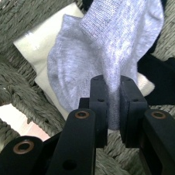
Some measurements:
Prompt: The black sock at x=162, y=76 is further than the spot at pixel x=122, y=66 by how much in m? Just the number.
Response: 0.048

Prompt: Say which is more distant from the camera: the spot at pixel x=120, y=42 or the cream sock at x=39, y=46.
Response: cream sock at x=39, y=46

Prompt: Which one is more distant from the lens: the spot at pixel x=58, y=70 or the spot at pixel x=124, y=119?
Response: spot at pixel x=58, y=70

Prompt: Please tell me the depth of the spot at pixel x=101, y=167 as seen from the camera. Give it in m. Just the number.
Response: 0.143

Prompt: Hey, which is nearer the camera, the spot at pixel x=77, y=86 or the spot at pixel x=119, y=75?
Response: spot at pixel x=119, y=75

